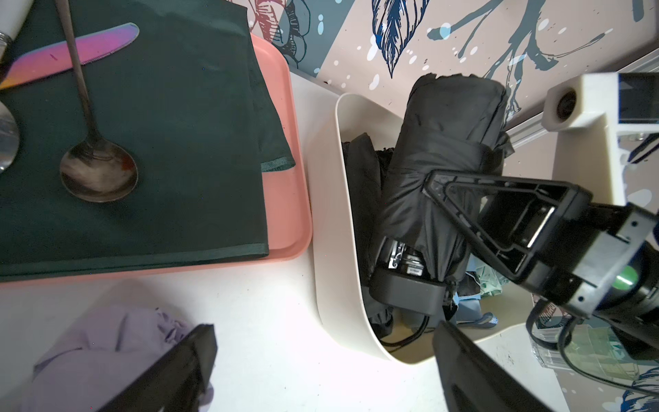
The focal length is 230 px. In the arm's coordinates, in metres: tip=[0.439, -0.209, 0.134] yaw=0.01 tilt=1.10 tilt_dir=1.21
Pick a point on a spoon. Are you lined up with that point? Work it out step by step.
Spoon: at (97, 166)
Going straight down, the gripper lands at: (236, 335)
Offset right in the image ≈ -0.114 m
Offset up in the image ≈ 0.091 m
Image right, in the arm's axes = (cos(yaw), sin(yaw)) = (cos(0.01), sin(0.01)) = (1.000, 0.010)
Image up, in the arm's axes = (-sin(yaw), cos(yaw)) = (-0.010, 1.000)
Move = offset right · image right + offset up · image up = -0.114 · (1.000, 0.010) + 0.091 · (-0.010, 1.000) = (-0.115, 0.090) m
Goal = tip + move = (0.439, -0.209) + (-0.115, 0.090) = (0.324, -0.119) m
Distance to move = √((-0.115)² + 0.090²) = 0.146 m
Lined up (within 0.02 m)? 0.146 ≥ 0.02, so no
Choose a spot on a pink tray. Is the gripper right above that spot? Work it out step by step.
Pink tray: at (285, 185)
Going straight down, the gripper lands at: (236, 335)
Offset right in the image ≈ 0.025 m
Offset up in the image ≈ 0.135 m
Image right, in the arm's axes = (cos(yaw), sin(yaw)) = (cos(0.01), sin(0.01)) = (1.000, 0.010)
Image up, in the arm's axes = (-sin(yaw), cos(yaw)) = (-0.010, 1.000)
Move = offset right · image right + offset up · image up = 0.025 · (1.000, 0.010) + 0.135 · (-0.010, 1.000) = (0.024, 0.135) m
Goal = tip + move = (0.439, -0.209) + (0.024, 0.135) = (0.463, -0.074) m
Distance to move = √(0.024² + 0.135²) = 0.137 m
Lined up (within 0.02 m)? 0.137 ≥ 0.02, so no
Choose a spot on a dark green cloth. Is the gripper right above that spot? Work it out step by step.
Dark green cloth: at (175, 99)
Going straight down, the gripper lands at: (236, 335)
Offset right in the image ≈ -0.091 m
Offset up in the image ≈ 0.175 m
Image right, in the arm's axes = (cos(yaw), sin(yaw)) = (cos(0.01), sin(0.01)) = (1.000, 0.010)
Image up, in the arm's axes = (-sin(yaw), cos(yaw)) = (-0.010, 1.000)
Move = offset right · image right + offset up · image up = -0.091 · (1.000, 0.010) + 0.175 · (-0.010, 1.000) = (-0.093, 0.174) m
Goal = tip + move = (0.439, -0.209) + (-0.093, 0.174) = (0.346, -0.035) m
Distance to move = √((-0.093)² + 0.174²) = 0.197 m
Lined up (within 0.02 m)? 0.197 ≥ 0.02, so no
